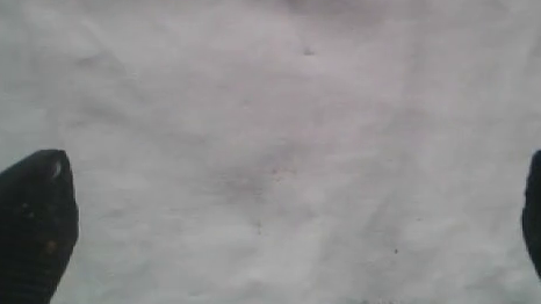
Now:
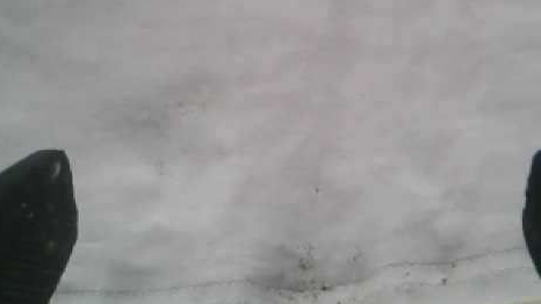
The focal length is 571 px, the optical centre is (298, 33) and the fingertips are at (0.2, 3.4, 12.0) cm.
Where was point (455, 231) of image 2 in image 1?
[521, 288]
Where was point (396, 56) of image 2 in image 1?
[464, 127]
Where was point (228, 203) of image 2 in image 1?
[316, 260]
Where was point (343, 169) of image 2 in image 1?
[419, 230]
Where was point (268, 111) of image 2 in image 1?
[351, 177]
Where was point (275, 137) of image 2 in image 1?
[357, 200]
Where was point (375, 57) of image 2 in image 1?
[445, 128]
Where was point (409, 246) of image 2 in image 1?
[479, 301]
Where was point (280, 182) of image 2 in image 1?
[362, 242]
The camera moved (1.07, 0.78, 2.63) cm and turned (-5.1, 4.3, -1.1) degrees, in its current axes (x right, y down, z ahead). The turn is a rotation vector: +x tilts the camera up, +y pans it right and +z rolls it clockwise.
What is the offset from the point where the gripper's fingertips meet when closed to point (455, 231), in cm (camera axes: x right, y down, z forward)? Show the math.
Match in image 1: (521, 288)
Lens distortion: small, but the point shifts too little to triangulate reliably
Estimated depth: about 18.0 cm
Right of the camera = (x - centre x) * depth / focal length = (455 - 298) * 18.0 / 571 = 4.9 cm
Down from the camera = (y - centre y) * depth / focal length = (231 - 33) * 18.0 / 571 = 6.2 cm
Offset = (right, down, depth) - fingertips = (4.9, 6.2, 18.0) - (0.2, 3.4, 12.0) = (4.7, 2.8, 6.0) cm
Between the fingers? no
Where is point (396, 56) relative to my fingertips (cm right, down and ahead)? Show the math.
Match in image 1: (464, 127)
Lens distortion: small
Without the rotation = (464, 127) rotated by (5.1, -4.3, 1.1) degrees = (416, 77)
Disparity in y = 77 - 56 = 21 px
Pixels from centre = 77 - 33 = 44 px
Depth = (focal length * move down - pixels from centre * move ahead) / disparity = (571 * 0.78 - 44 * 2.63) / 21 = (445.38 - 115.72) / 21 = 329.66 / 21 = 15.7 cm
Right of the camera = (x - centre x) * depth / focal length = (396 - 298) * 15.7 / 571 = 2.7 cm
Down from the camera = (y - centre y) * depth / focal length = (56 - 33) * 15.7 / 571 = 0.6 cm
Offset = (right, down, depth) - fingertips = (2.7, 0.6, 15.7) - (0.2, 3.4, 12.0) = (2.5, -2.8, 3.7) cm
Between the fingers? no
